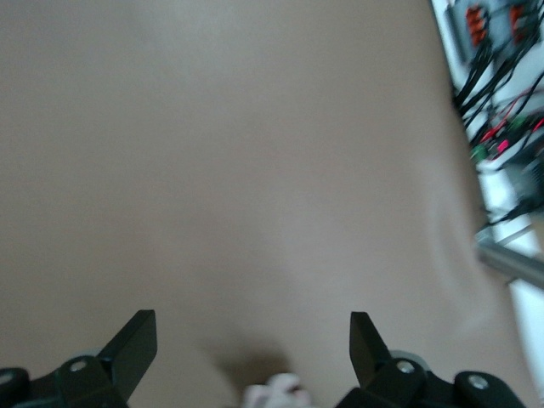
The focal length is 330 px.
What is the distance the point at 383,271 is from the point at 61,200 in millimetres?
549

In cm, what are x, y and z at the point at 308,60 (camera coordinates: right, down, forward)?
(5.3, -22.8, 50.9)

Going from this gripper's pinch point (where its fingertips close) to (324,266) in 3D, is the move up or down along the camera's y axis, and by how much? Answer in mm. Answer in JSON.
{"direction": "down", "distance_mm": 43}

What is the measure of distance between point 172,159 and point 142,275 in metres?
0.201

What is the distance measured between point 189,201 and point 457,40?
1.680 ft

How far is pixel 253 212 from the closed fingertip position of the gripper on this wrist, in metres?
0.389

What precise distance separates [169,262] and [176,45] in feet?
1.099

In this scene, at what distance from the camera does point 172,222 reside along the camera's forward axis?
20.99 inches

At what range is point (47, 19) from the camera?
1.437 feet

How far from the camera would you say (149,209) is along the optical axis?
1.718ft

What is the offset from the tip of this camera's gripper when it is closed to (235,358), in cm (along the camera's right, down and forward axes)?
(-6.2, 21.5, 43.9)

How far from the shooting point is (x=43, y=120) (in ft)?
1.514

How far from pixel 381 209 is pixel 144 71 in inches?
17.30

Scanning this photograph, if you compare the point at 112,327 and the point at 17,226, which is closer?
the point at 17,226

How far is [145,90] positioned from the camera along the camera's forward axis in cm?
47.8

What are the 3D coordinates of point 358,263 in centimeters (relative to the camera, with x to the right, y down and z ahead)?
(15.1, 10.2, 59.6)

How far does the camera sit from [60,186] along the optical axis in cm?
48.5

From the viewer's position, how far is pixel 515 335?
0.685 metres

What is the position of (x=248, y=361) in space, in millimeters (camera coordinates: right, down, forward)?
(-48, 286, 608)

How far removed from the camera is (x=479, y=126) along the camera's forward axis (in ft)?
1.918

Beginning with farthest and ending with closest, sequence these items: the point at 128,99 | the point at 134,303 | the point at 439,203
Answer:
the point at 439,203
the point at 134,303
the point at 128,99

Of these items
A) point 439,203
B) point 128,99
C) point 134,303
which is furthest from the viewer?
point 439,203

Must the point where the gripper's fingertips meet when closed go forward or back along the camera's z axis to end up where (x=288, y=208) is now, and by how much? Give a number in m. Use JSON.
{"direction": "forward", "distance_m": 0.391}

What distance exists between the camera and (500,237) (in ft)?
2.082

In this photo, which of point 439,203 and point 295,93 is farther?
point 439,203

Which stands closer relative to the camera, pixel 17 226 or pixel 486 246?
pixel 17 226

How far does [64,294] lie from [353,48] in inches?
23.80
